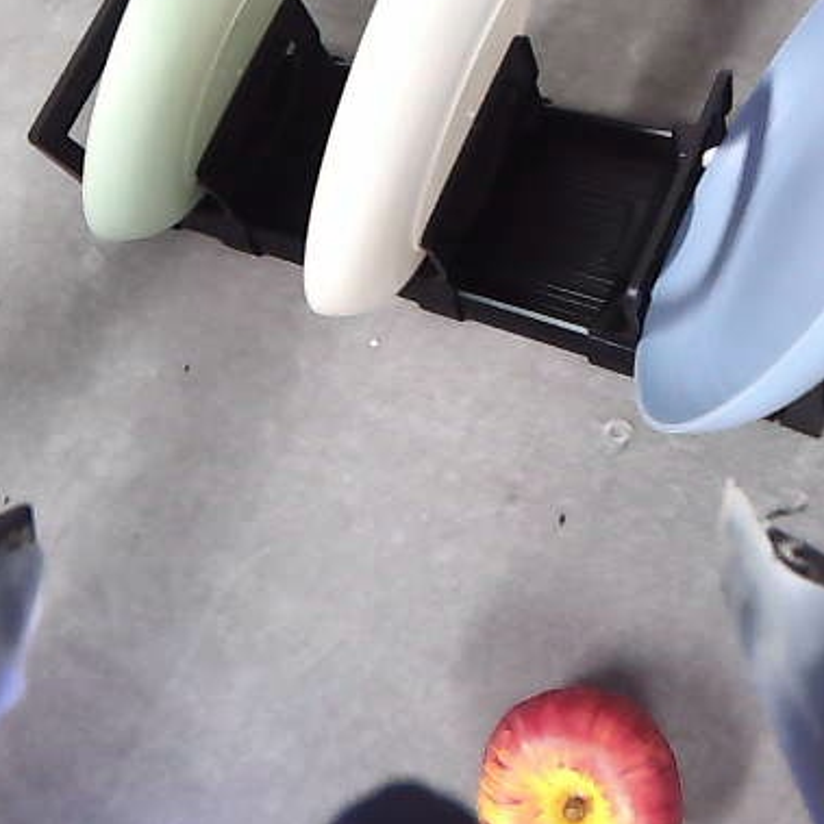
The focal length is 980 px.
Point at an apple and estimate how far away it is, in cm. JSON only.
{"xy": [579, 783], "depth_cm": 32.9}
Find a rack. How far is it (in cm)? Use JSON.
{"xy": [562, 218], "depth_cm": 46.4}
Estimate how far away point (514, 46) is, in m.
0.423
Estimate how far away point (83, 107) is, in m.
0.564
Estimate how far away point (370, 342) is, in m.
0.484
